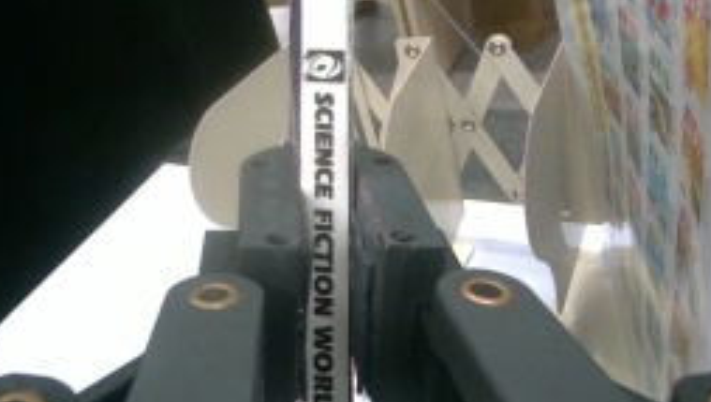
**Question:** At what distance from the camera does the spot at pixel <555, 175> appear?
A: 187 mm
B: 347 mm
**Answer:** B

**Question:** How far does the camera sit from the thin purple-covered magazine seen at <321, 167>?
A: 333 mm
B: 176 mm
C: 627 mm
D: 94 mm
**Answer:** D

**Question:** How big is the depth gap between the spot at pixel <113, 60> and the spot at pixel <616, 189>?
A: 1154 mm
B: 2534 mm
**Answer:** A

**Question:** Is the spot at pixel <524, 262> nearer the camera than the spot at pixel <4, 175>, or is it the reverse?
A: the spot at pixel <4, 175>
B: the spot at pixel <524, 262>
**Answer:** B

**Question:** Give me the depth of the spot at pixel <529, 265>.
A: 125 mm
B: 772 mm
C: 421 mm
D: 229 mm
**Answer:** C

